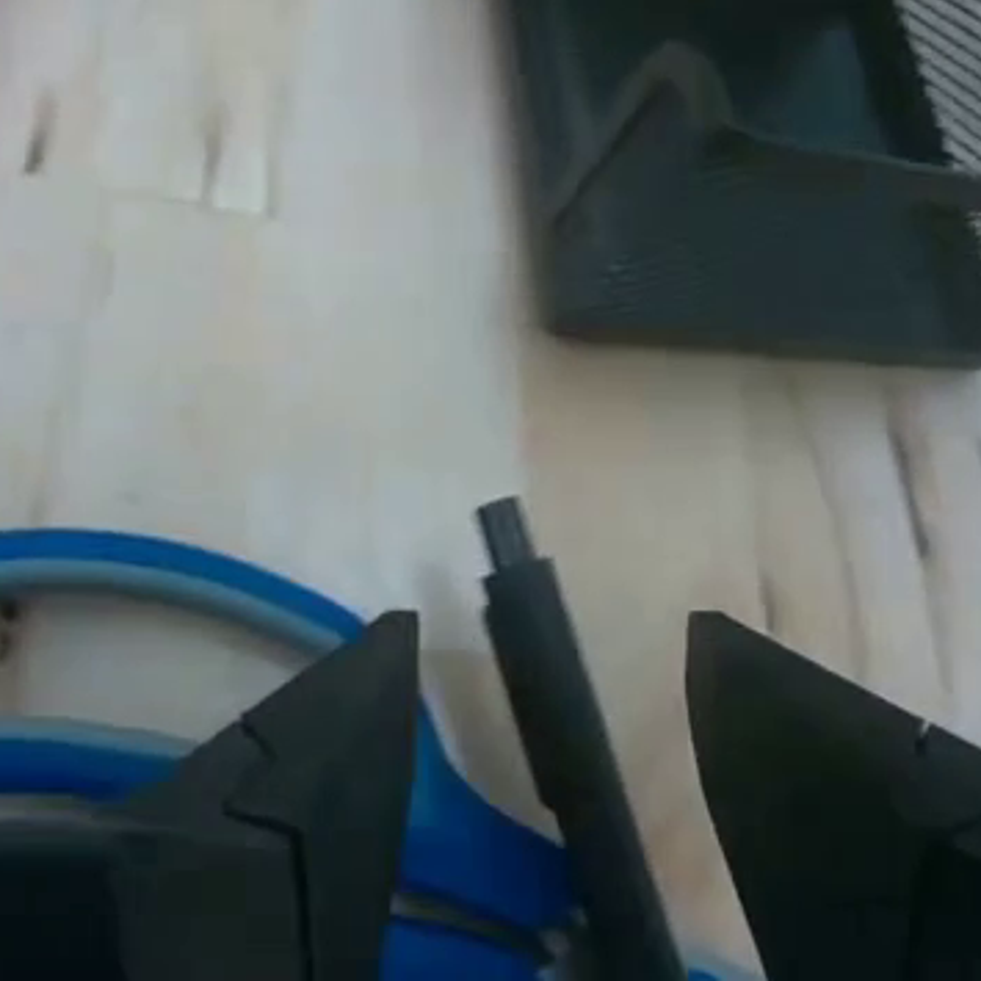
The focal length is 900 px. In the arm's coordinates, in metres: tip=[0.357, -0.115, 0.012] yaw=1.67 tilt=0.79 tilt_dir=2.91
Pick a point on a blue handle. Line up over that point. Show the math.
Blue handle: at (482, 860)
Where the gripper would land: (527, 654)
Offset right in the picture ≈ -0.005 m
Offset up in the picture ≈ -0.026 m
Picture right, in the arm's axes = (cos(yaw), sin(yaw)) = (cos(1.67), sin(1.67)) = (-0.099, 0.995)
Picture up, in the arm's axes = (-sin(yaw), cos(yaw)) = (-0.995, -0.099)
Move = offset right * picture right + offset up * picture up = -0.005 * (-0.099, 0.995) + (-0.026) * (-0.995, -0.099) = (0.026, -0.002) m
Target = tip + move = (0.357, -0.115) + (0.026, -0.002) = (0.383, -0.117) m
Distance to move = sqrt(0.026^2 + (-0.002)^2) = 0.026 m
Already lined up (within 0.02 m)? 0.026 >= 0.02, so no
